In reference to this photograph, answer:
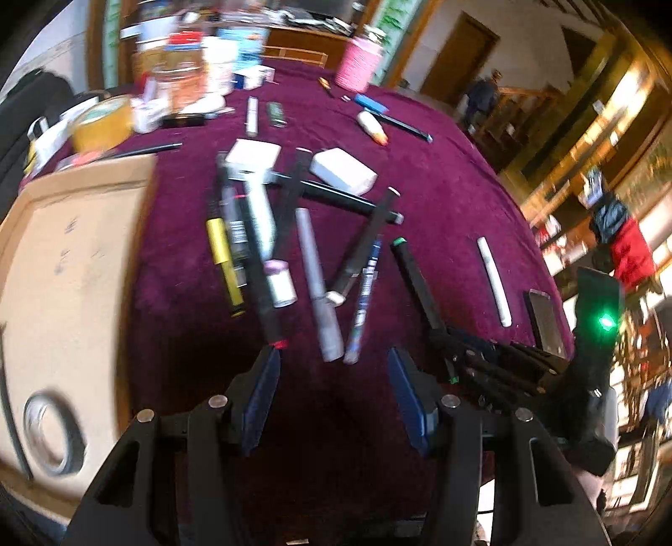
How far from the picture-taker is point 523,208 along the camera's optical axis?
1707 mm

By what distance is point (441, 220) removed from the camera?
31.6 centimetres

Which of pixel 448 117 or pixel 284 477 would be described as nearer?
pixel 284 477

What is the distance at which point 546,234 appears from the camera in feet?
5.980

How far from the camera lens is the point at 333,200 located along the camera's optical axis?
0.834 ft

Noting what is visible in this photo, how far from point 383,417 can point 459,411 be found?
118 millimetres

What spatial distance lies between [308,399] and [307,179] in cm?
22.9

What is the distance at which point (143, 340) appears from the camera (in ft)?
0.459

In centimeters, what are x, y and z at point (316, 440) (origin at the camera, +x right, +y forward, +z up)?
(-1.2, 14.8, -10.5)

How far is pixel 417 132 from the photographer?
446 millimetres

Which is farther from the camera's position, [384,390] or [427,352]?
[427,352]

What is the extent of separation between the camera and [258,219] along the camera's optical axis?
0.693 feet

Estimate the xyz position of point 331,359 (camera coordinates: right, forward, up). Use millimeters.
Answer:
(-3, 178, -55)

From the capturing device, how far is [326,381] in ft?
0.564

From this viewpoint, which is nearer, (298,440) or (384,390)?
(298,440)

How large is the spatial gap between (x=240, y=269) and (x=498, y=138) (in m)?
3.787

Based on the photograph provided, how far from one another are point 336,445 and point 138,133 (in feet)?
1.449

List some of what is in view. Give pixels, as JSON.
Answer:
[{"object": "cardboard tray", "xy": [72, 261]}]
